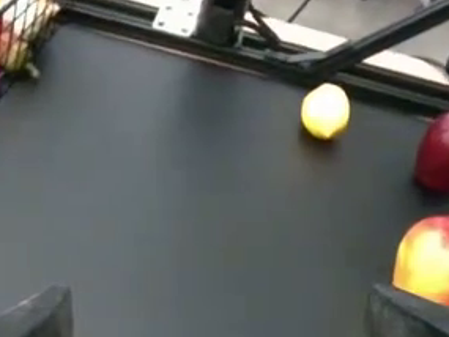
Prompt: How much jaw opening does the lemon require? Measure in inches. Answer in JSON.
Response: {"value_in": 2.0}

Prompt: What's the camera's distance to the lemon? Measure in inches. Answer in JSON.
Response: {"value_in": 21.9}

